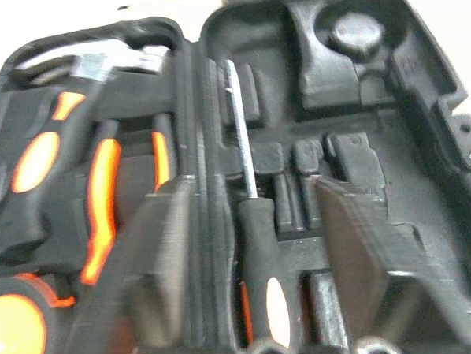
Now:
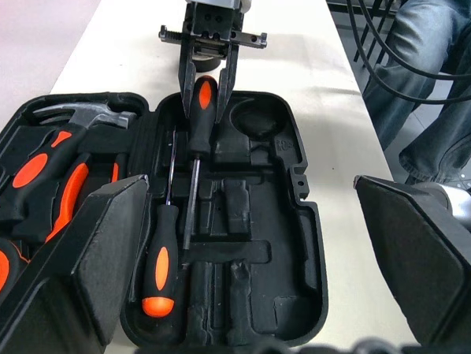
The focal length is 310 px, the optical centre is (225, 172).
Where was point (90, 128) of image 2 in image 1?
[107, 82]
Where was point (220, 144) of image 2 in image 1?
[310, 78]
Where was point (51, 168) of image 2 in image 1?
[66, 152]
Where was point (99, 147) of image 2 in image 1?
[127, 109]
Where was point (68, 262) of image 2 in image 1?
on the gripper
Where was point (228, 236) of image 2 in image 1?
hidden
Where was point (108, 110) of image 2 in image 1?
[126, 49]
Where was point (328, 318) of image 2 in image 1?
out of view
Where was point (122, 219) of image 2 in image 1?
on the gripper
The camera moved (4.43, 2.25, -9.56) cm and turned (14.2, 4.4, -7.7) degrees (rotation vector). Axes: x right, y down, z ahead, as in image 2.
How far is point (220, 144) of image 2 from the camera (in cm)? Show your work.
In image 1: (310, 78)
Lens distortion: small
Without the rotation = (310, 78) rotated by (-14.2, -4.4, 7.7) degrees = (288, 168)
Parallax in x = 288 - 220 = 68 px
Pixels from centre = 288 - 225 = 63 px
Depth = (focal length * move right - pixels from centre * move ahead) / parallax = (310 * 4.43 - 63 * (-9.56)) / 68 = (1373.3 - (-602.28)) / 68 = 1975.58 / 68 = 29.1 cm
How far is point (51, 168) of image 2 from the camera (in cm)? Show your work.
In image 1: (66, 152)
Lens distortion: small
Without the rotation = (66, 152) rotated by (-14.2, -4.4, 7.7) degrees = (33, 206)
Parallax in y = 206 - 168 = 38 px
Pixels from centre = 206 - 172 = 34 px
Depth = (focal length * move down - pixels from centre * move ahead) / parallax = (310 * 2.25 - 34 * (-9.56)) / 38 = (697.5 - (-325.04)) / 38 = 1022.54 / 38 = 26.9 cm
